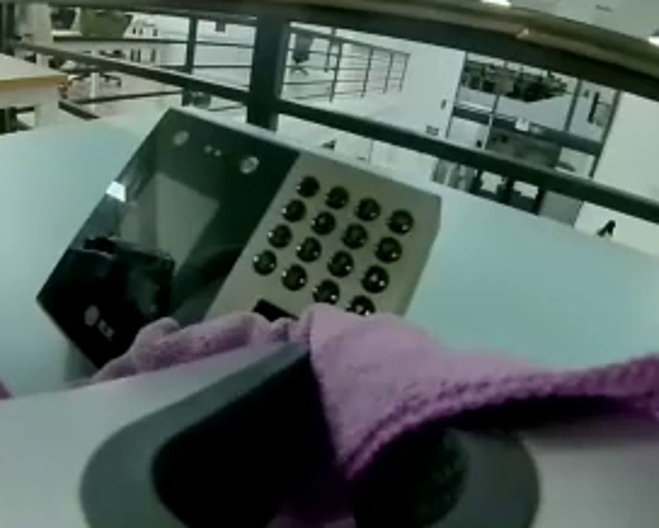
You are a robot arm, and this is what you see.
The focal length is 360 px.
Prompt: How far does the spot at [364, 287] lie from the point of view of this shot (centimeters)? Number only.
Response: 13.4

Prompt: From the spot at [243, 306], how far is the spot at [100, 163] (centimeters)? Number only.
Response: 31.8

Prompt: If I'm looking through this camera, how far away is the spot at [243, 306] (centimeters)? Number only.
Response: 14.2

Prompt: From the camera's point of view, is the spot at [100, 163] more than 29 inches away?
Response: no

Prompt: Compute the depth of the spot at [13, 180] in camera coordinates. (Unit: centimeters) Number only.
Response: 27.6

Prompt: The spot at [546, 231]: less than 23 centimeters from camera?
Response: no

